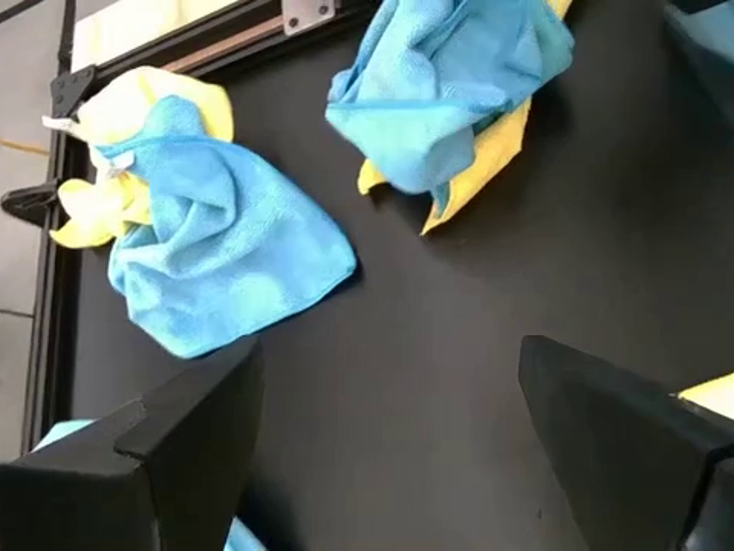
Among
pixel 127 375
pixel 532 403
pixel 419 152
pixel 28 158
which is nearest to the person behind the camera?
pixel 532 403

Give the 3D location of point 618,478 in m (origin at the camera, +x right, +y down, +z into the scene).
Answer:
(0.038, 0.030, 0.075)

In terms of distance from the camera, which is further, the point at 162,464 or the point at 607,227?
the point at 607,227

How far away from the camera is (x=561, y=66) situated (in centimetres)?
33.3

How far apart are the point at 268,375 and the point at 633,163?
306 millimetres

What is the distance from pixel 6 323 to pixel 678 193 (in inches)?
85.34

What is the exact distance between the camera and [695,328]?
11.89 inches

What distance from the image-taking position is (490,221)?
36.3 cm

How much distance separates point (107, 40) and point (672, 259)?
62.9cm

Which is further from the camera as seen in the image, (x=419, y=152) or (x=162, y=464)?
(x=419, y=152)

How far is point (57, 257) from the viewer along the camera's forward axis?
0.489 metres

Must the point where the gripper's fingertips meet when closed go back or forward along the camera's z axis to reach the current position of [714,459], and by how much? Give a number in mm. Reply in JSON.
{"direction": "back", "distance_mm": 50}

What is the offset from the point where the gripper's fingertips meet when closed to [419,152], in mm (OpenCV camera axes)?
(24, -91, 177)

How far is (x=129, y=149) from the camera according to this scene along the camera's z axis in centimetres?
35.9

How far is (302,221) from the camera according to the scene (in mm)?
372

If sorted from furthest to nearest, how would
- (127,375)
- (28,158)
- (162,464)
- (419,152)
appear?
(28,158)
(127,375)
(419,152)
(162,464)

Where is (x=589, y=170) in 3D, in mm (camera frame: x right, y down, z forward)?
(154, -73, 349)

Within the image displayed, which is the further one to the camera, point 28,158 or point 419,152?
point 28,158

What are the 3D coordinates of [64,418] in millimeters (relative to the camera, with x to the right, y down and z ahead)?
(-284, 134, 450)

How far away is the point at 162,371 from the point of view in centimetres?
42.7

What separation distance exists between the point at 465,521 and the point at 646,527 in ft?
0.900

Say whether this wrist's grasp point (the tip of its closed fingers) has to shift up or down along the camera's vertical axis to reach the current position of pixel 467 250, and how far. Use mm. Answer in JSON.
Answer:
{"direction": "up", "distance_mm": 39}

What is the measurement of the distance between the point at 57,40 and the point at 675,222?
2.658 meters

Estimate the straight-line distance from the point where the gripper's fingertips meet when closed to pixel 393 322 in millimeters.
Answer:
259

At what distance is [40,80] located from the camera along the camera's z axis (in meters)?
2.138

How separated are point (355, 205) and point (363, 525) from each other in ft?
0.781

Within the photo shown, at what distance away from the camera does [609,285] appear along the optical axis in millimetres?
325
